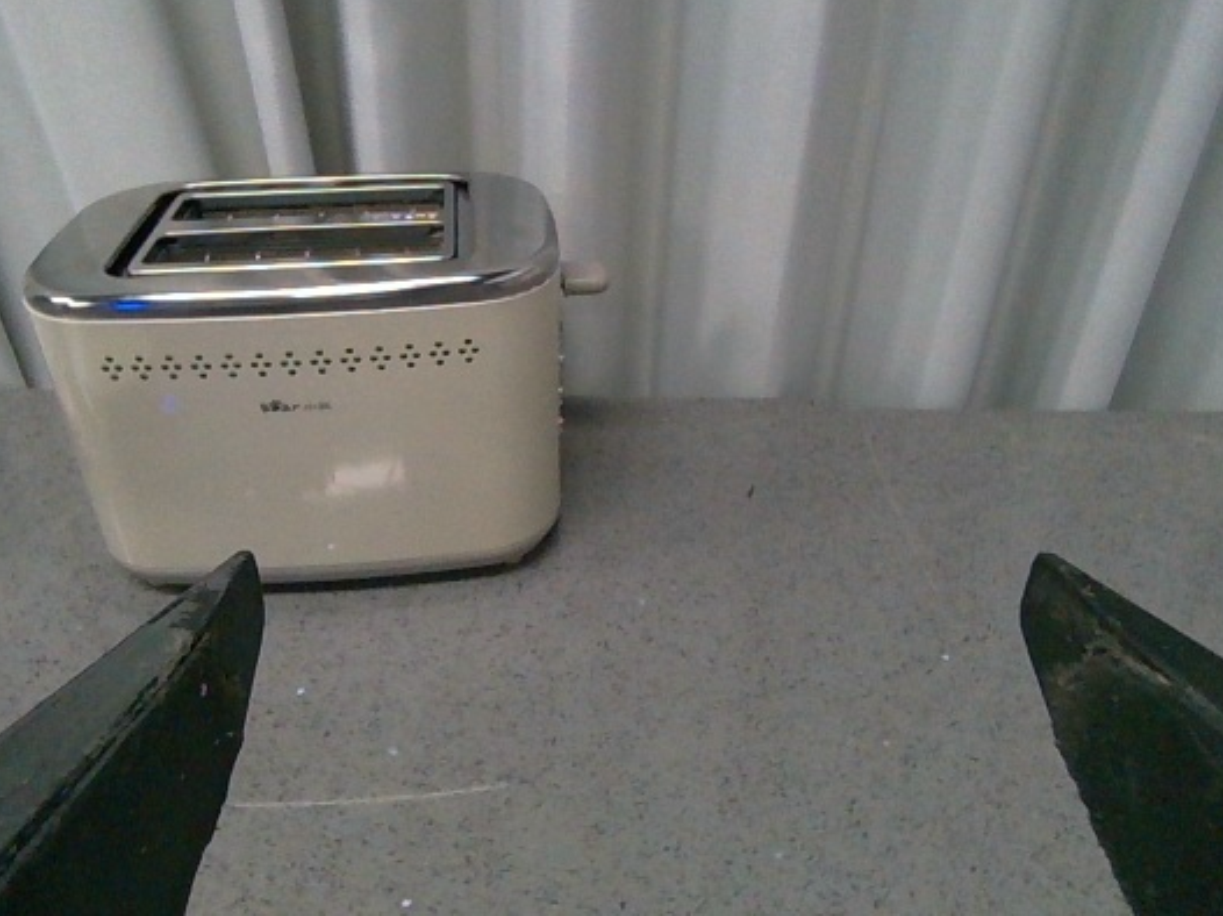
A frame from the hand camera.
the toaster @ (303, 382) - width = 24.0 cm
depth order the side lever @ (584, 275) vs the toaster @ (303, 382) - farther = the side lever
